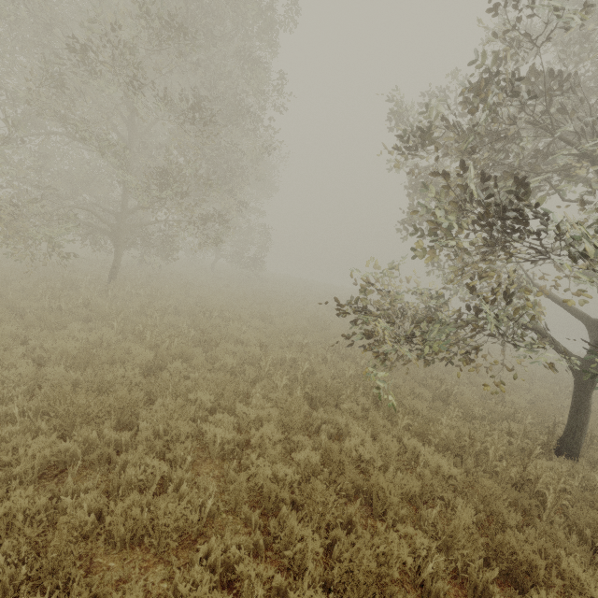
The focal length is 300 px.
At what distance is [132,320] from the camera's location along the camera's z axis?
9.90m

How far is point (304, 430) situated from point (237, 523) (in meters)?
2.07

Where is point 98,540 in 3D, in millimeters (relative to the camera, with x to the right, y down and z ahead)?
(-2309, 2783, 3445)

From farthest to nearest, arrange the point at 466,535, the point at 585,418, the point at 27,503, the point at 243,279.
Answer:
the point at 243,279 → the point at 585,418 → the point at 466,535 → the point at 27,503

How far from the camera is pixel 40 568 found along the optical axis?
306cm

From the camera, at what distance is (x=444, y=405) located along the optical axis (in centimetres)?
897

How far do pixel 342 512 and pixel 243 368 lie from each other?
16.0 feet

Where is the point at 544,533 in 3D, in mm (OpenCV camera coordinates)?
(3861, 3685, 4707)

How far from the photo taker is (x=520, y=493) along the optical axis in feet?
18.4

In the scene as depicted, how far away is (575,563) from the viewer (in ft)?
13.2

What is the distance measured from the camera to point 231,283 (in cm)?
2327

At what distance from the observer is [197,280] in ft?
67.5

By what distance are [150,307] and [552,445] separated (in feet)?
44.6

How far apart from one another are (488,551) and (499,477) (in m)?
2.03

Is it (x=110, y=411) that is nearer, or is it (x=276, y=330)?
(x=110, y=411)

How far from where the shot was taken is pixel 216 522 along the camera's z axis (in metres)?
3.99

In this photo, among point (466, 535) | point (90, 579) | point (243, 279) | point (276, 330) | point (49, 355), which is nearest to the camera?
point (90, 579)

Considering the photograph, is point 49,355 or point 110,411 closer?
point 110,411

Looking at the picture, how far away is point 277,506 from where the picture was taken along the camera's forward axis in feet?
14.5

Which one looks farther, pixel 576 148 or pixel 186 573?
pixel 576 148

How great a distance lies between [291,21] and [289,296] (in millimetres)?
15258
